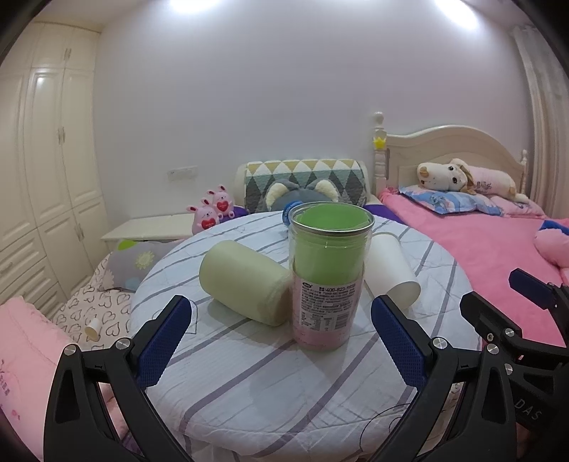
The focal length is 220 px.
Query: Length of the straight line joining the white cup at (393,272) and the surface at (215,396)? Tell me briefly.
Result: Estimated: 0.215m.
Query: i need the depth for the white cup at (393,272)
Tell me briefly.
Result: Roughly 0.213m from the viewpoint.
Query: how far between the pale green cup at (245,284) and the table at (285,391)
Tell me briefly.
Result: Roughly 0.111m.
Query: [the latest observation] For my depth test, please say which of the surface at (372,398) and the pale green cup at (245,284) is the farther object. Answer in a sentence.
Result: I'd go with the pale green cup at (245,284).
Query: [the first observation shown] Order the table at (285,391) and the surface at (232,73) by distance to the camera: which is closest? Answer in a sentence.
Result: Pretty sure it's the table at (285,391).
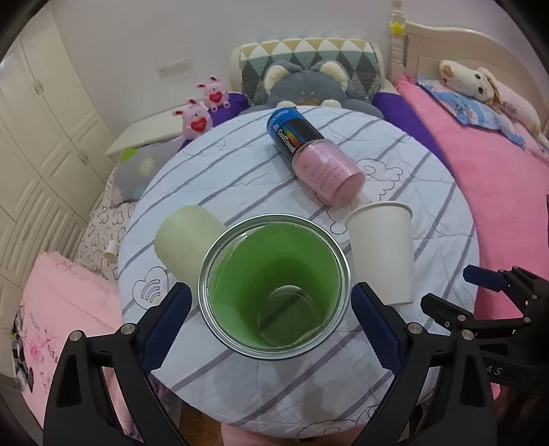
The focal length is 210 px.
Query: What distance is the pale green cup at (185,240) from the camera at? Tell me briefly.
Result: Depth: 0.183m.
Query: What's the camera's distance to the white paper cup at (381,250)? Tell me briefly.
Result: 0.156m, roughly.
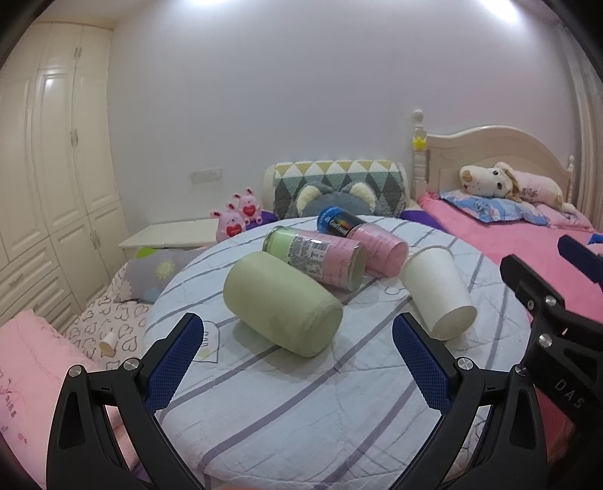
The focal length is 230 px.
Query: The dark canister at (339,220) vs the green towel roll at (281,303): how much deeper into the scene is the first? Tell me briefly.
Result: Something like 0.186m.
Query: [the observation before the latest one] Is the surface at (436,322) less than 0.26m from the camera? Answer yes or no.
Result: Yes.
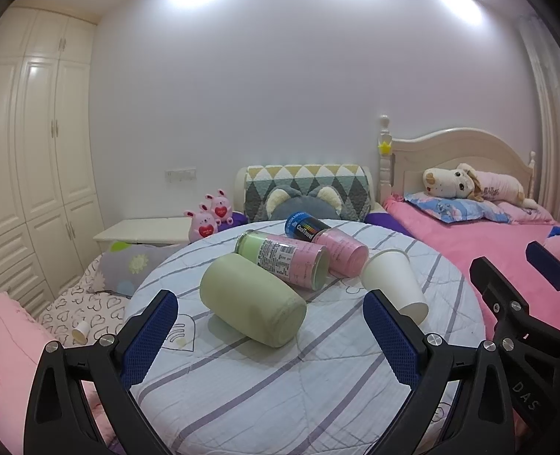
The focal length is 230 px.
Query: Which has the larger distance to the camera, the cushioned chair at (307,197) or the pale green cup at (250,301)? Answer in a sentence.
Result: The cushioned chair lies farther out.
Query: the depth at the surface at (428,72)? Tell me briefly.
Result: 0.972m.
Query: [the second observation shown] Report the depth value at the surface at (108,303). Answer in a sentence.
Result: The depth is 0.483m.
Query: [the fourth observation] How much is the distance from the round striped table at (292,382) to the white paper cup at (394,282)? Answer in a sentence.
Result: I get 0.147m.
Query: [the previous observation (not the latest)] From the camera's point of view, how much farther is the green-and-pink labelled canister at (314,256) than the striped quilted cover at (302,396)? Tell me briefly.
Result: Around 0.117m, I think.
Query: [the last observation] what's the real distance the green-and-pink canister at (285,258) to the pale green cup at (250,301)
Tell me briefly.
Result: 0.103m
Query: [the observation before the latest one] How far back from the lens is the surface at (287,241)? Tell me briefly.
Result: 0.307m or so.
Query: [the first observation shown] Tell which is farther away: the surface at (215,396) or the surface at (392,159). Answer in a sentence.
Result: The surface at (392,159) sits farther back.
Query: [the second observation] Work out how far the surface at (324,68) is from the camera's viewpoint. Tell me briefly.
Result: 0.678m.
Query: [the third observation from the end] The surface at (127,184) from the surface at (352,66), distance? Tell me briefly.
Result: Looks like 1.282m.
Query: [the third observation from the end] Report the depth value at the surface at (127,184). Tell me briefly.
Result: About 0.966m from the camera.
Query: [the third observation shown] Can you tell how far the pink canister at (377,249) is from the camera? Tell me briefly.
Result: Close to 0.299m.
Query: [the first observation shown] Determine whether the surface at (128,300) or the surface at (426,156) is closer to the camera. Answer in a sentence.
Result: The surface at (128,300) is nearer the lens.
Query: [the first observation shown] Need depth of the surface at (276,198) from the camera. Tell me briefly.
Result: 1.073m or so.
